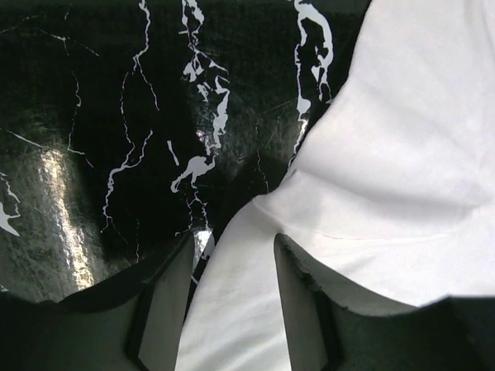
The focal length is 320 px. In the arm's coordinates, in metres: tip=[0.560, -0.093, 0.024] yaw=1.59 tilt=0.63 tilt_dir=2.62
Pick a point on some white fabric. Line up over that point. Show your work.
White fabric: at (387, 193)
Where the gripper would land: (230, 236)
Error right in the picture ~ 0.093 m
Error up in the picture ~ 0.011 m
Picture right, in the arm's axes = (cos(yaw), sin(yaw)) = (cos(1.59), sin(1.59)) = (-0.019, 1.000)
Picture up, in the arm's axes = (-sin(yaw), cos(yaw)) = (-1.000, -0.019)
Move = error right * picture right + error up * picture up = 0.093 * (-0.019, 1.000) + 0.011 * (-1.000, -0.019) = (-0.013, 0.093) m
New position = tip + move = (0.560, -0.093) + (-0.013, 0.093) = (0.547, 0.000) m
Length of the move = sqrt((-0.013)**2 + 0.093**2) = 0.094 m
Lined up to begin with (within 0.02 m)? 0.094 >= 0.02, so no
